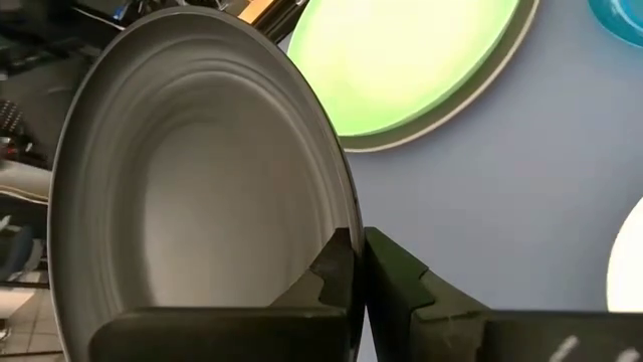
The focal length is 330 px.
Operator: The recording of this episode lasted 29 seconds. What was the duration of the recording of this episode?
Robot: The recording lasted 29 seconds.
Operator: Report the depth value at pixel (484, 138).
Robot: About 24.7 centimetres.
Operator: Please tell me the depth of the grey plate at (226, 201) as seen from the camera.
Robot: About 14.6 centimetres.
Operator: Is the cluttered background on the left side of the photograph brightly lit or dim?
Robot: The cluttered background on the left is dim.
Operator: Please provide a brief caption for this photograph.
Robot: Gripper holding a grey plate above a table
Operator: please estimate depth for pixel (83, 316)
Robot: About 16.8 centimetres.
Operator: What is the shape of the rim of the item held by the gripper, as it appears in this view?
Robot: Oval
